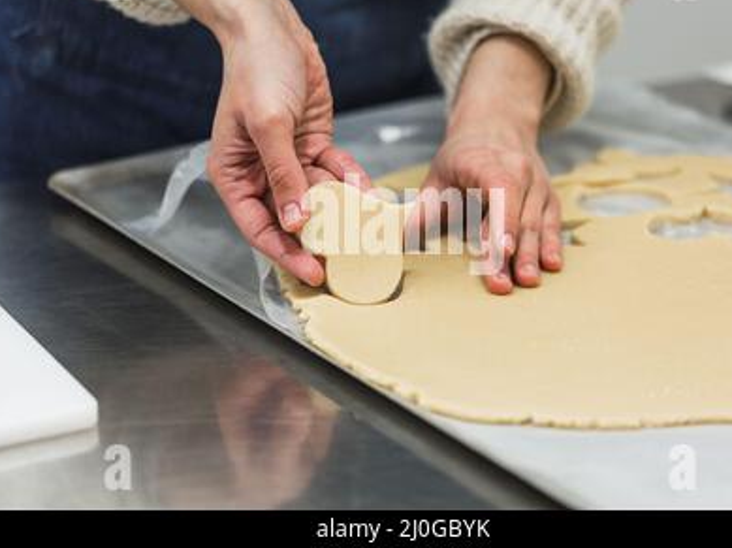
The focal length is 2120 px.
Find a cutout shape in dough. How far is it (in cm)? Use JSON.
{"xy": [356, 241], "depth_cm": 123.0}
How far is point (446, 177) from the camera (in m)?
1.35
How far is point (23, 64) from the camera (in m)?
1.53
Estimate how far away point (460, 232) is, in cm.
133.9
